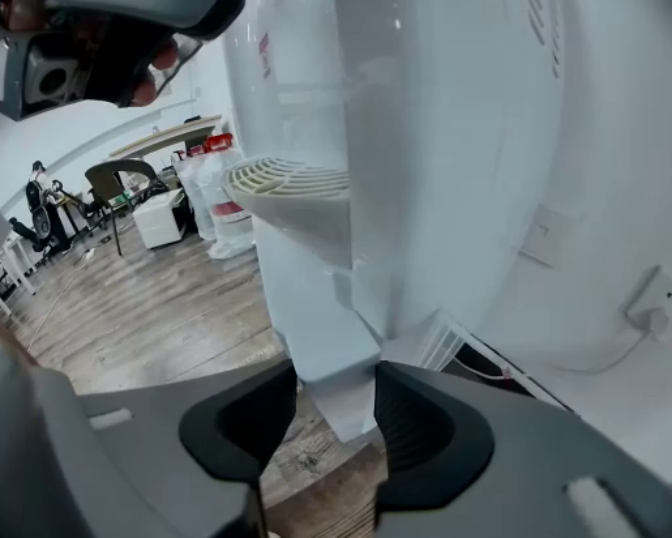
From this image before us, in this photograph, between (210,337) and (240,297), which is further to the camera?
(240,297)

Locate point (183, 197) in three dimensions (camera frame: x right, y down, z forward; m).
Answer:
(-0.978, -0.454, 1.035)

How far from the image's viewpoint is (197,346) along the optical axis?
1.613 ft

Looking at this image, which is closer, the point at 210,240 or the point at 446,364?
the point at 446,364

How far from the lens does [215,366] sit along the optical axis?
1.462ft

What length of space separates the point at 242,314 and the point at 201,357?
178mm

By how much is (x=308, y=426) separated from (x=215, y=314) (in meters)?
0.460

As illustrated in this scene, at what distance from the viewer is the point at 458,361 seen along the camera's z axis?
0.392 meters

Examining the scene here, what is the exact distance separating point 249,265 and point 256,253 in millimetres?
86

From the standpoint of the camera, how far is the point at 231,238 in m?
0.838

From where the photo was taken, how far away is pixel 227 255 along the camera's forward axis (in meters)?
0.836

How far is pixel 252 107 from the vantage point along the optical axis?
16.5 cm

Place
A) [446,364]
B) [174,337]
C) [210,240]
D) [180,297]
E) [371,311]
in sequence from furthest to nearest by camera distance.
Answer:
[210,240]
[180,297]
[174,337]
[446,364]
[371,311]

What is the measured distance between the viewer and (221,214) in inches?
30.42

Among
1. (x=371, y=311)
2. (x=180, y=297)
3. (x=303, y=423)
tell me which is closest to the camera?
(x=371, y=311)

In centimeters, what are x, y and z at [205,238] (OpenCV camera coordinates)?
(-75.3, -17.6, 100.8)

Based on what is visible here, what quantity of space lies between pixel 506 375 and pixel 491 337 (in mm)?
81

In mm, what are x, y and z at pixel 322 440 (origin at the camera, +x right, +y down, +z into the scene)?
(-26, 336, 313)

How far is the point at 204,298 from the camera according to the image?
2.127 feet

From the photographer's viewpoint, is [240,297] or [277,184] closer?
[277,184]

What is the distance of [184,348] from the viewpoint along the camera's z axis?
0.486 meters

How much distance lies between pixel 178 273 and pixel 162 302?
0.186m

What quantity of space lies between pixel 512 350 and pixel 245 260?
929 mm
